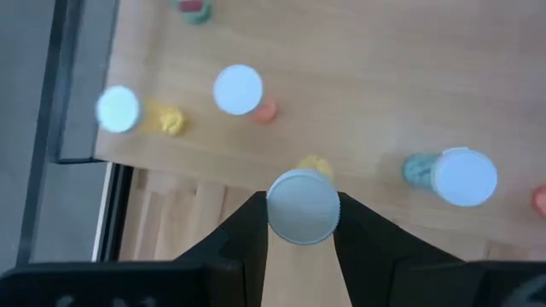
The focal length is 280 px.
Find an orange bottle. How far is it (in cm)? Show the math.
Location: (241, 92)
Edge pixels: (240, 115), (254, 69)
Apparent size = √((254 − 240)² + (115 − 69)²) = 48 px
Physical size ≈ 2.5 cm
Depth = focal length × physical size / apparent size = 280 × 2.5 / 48 = 14.6 cm
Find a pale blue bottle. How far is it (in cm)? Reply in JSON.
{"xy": [451, 174], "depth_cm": 12.6}
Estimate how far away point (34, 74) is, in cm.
141.6
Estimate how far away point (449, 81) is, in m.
0.18
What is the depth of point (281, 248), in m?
0.35
